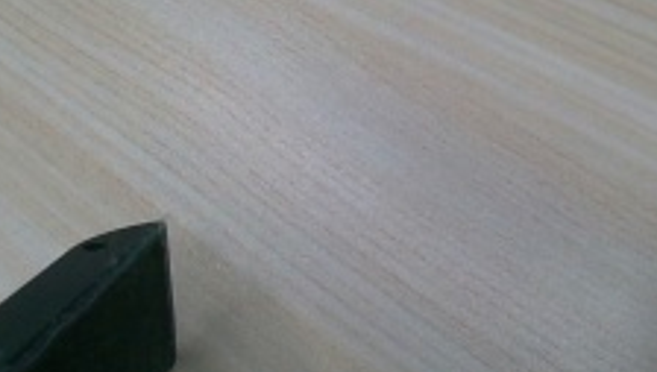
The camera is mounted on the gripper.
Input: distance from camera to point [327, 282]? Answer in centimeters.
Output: 10.9 cm.
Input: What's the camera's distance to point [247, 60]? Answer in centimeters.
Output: 13.4 cm.
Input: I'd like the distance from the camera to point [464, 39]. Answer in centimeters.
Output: 13.2 cm.
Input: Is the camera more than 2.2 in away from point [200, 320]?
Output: Yes.
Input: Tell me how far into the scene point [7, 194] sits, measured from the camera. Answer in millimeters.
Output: 123 mm.
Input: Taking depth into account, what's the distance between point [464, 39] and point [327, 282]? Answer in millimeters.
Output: 60 mm.
